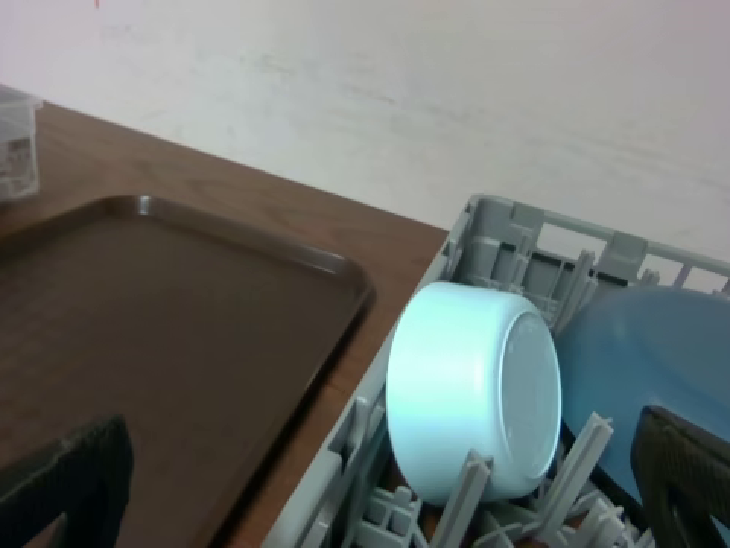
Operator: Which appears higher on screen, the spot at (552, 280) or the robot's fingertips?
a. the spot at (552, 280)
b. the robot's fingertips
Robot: a
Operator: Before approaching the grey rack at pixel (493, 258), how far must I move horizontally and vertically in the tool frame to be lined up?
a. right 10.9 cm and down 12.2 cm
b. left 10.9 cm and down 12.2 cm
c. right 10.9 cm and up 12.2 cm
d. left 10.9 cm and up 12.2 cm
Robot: a
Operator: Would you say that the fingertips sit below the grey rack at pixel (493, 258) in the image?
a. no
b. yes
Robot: b
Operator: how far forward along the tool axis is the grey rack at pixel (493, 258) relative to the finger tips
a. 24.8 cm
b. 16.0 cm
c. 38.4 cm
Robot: c
